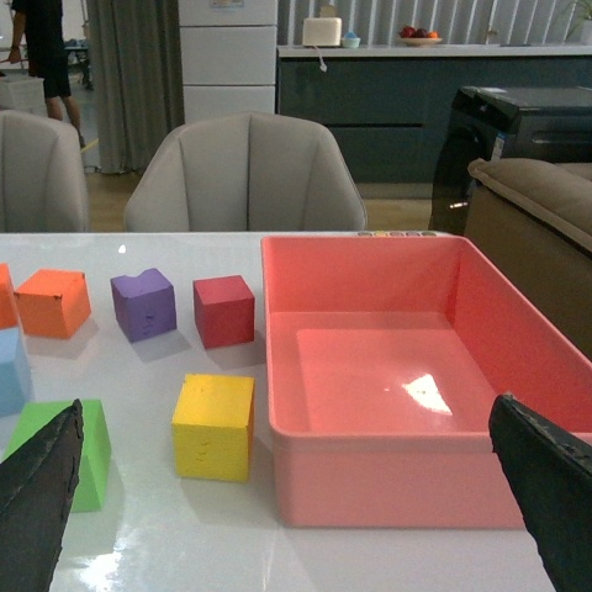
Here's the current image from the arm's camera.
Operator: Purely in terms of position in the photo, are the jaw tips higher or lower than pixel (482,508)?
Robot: higher
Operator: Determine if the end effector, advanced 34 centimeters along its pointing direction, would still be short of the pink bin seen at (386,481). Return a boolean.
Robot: false
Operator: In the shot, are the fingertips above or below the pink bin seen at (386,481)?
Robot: above
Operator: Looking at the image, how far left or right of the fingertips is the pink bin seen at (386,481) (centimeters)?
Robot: 9.9 centimeters right
